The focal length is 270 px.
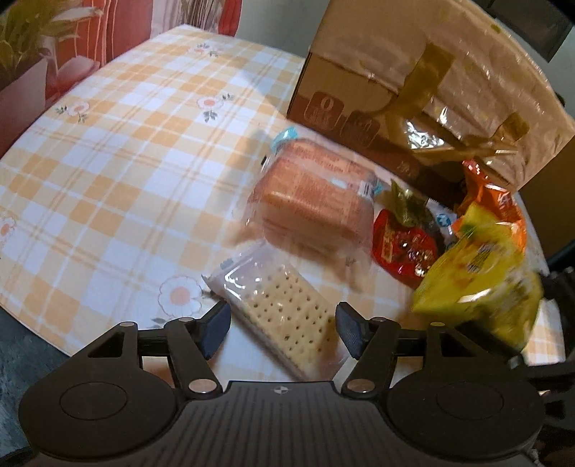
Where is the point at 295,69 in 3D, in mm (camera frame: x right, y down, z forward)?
(24, -292, 382)

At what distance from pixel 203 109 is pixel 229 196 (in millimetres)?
128

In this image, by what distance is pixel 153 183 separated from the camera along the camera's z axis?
0.202m

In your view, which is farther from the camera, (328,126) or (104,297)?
(328,126)

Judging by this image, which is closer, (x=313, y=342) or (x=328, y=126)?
(x=313, y=342)

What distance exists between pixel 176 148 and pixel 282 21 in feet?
3.872

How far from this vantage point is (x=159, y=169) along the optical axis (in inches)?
8.30

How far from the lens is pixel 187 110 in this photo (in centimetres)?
25.8

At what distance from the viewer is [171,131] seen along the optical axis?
0.777 feet

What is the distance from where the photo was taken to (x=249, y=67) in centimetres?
34.4

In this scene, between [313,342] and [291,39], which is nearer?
[313,342]

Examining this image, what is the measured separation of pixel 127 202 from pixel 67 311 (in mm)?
97

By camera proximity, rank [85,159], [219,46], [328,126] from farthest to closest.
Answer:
[219,46] → [328,126] → [85,159]

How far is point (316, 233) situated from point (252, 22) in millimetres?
1187

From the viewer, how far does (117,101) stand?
0.786 feet

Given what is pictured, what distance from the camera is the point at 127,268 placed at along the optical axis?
0.164m

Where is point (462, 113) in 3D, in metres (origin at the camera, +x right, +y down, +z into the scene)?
(0.181, -0.130, 0.200)

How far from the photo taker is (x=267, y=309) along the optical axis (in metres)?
0.162

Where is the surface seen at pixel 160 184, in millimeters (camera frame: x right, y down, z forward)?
(-100, -49, 204)

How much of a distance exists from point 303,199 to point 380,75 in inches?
6.14

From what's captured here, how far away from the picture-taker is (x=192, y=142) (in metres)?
0.236

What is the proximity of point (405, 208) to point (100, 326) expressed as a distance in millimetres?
292

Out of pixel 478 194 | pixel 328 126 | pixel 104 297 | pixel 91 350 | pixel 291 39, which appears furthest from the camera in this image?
pixel 291 39
